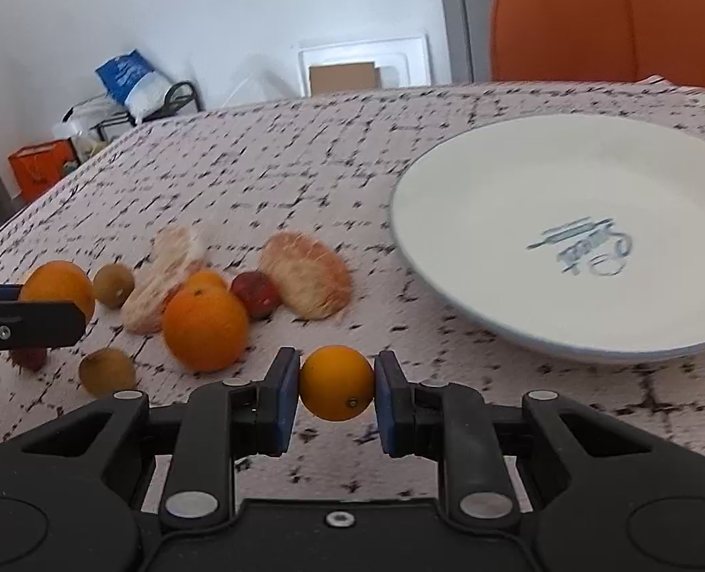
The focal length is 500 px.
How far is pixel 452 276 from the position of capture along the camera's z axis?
22.2cm

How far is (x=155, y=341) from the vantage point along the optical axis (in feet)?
0.82

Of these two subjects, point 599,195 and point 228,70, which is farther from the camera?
point 228,70

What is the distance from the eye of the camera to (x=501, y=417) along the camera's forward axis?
0.09 meters

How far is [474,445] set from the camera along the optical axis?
0.250 ft

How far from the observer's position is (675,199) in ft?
0.79

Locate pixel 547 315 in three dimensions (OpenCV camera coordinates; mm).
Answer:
(86, 14, 210)

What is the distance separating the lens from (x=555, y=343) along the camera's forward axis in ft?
0.51

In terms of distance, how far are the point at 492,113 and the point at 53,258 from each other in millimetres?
371

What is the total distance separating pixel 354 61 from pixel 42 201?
1414mm

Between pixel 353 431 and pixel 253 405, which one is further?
pixel 353 431

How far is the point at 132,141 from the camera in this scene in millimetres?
530

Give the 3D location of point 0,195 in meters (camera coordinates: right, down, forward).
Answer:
(-1.960, -0.463, 2.260)

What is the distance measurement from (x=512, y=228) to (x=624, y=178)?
0.08 m

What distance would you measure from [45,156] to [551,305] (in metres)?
2.53

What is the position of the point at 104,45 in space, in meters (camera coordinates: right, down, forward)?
(-1.082, -1.028, 1.806)

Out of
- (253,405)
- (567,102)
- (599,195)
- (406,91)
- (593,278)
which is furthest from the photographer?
(406,91)

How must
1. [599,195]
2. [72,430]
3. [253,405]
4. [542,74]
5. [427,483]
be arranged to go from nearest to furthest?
[72,430]
[253,405]
[427,483]
[599,195]
[542,74]

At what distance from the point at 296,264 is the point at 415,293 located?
0.204ft

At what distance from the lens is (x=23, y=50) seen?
188.9cm

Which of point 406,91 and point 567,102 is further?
point 406,91

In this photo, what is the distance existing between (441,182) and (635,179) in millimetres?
121

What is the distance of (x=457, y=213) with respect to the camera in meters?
0.26
